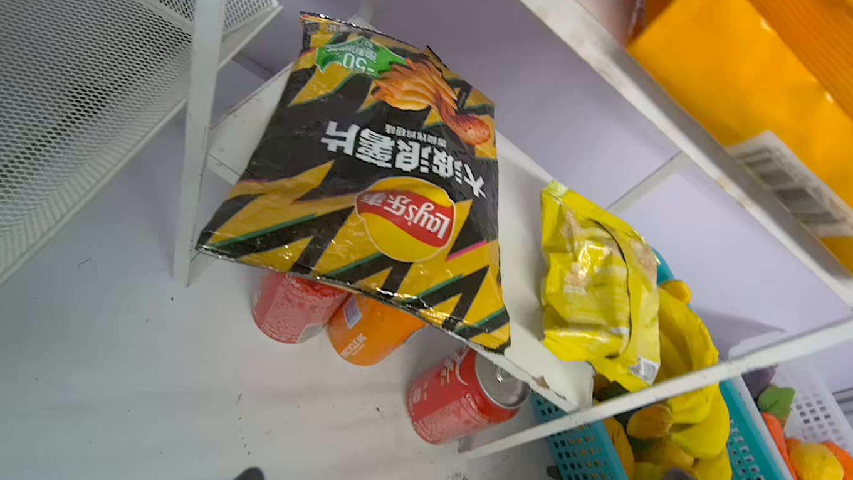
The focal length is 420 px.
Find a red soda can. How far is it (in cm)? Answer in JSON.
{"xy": [468, 396], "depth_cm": 31.8}
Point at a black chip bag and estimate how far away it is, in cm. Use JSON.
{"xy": [363, 197], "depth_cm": 23.2}
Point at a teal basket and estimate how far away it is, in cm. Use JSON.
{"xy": [585, 458], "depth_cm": 39.7}
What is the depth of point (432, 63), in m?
0.347
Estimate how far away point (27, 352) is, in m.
0.275
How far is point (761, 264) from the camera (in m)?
0.604
